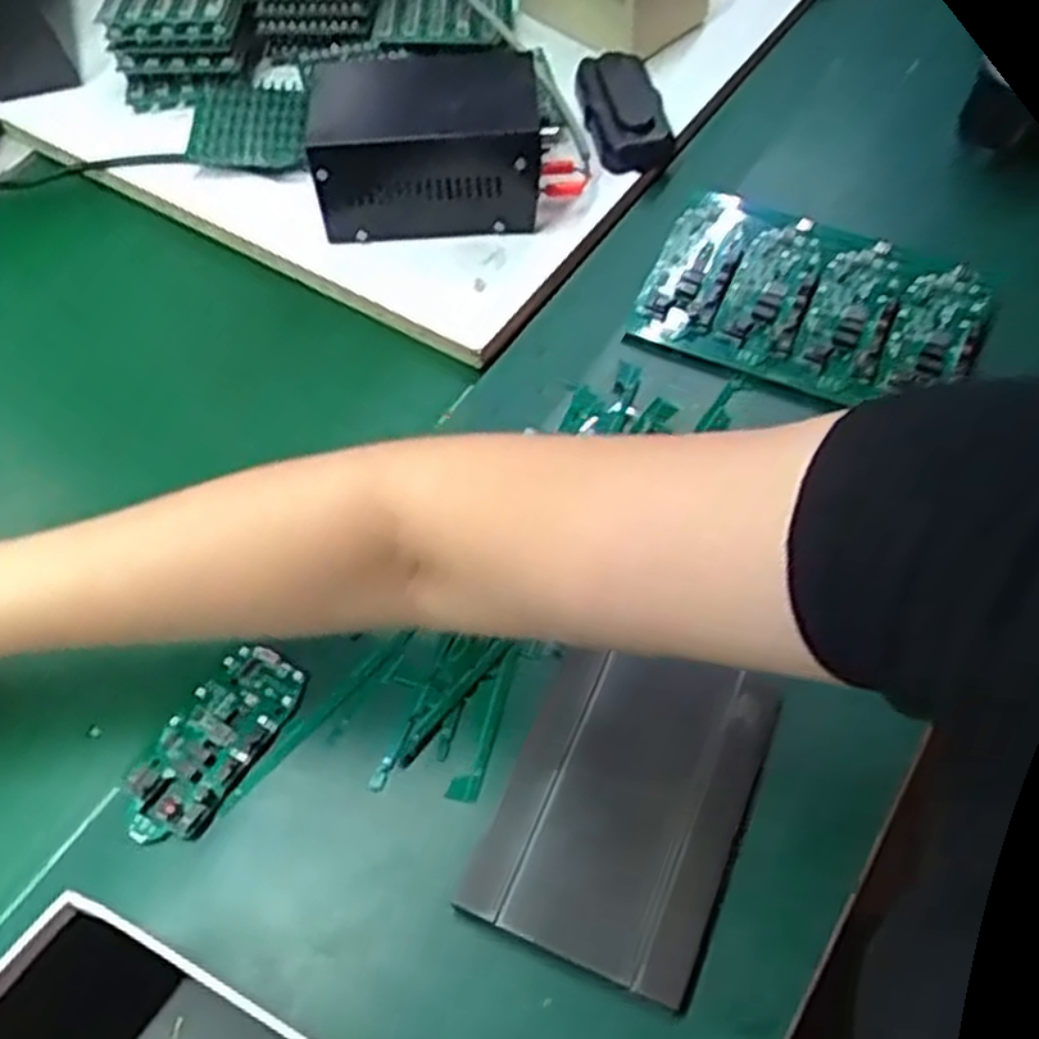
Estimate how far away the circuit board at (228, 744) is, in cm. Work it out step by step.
Opposite edges: (281, 654), (136, 841)
Actual size ≈ 11.0 cm
Apparent size = sqrt((281 - 136)^2 + (841 - 654)^2) = 237 px
Focal length ≈ 1000 px
Distance from the camera = focal length * actual size / apparent size = 1000 * 11.0 / 237 = 46.4 cm
